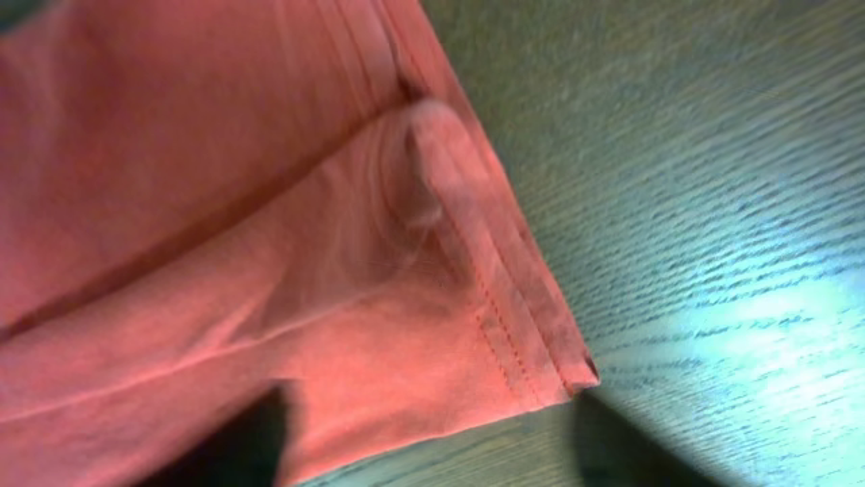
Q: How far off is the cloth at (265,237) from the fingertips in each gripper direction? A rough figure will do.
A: 0.05 metres to the left, 0.01 metres up, 0.06 metres forward
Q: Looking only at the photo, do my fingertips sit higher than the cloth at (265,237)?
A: no
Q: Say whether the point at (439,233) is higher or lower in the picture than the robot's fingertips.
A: higher
